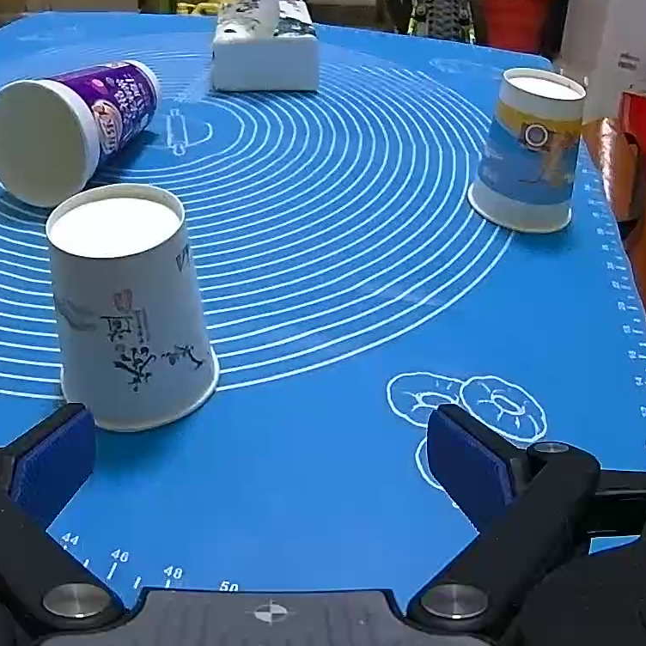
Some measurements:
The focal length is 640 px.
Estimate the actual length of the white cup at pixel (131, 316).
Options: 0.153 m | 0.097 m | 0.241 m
0.097 m
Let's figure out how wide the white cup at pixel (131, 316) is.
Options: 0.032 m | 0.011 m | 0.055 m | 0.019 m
0.055 m
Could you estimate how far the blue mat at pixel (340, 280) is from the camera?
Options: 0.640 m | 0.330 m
0.330 m
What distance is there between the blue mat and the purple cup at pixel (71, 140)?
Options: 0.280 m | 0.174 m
0.174 m
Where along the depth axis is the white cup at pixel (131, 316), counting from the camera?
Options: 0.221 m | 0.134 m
0.221 m
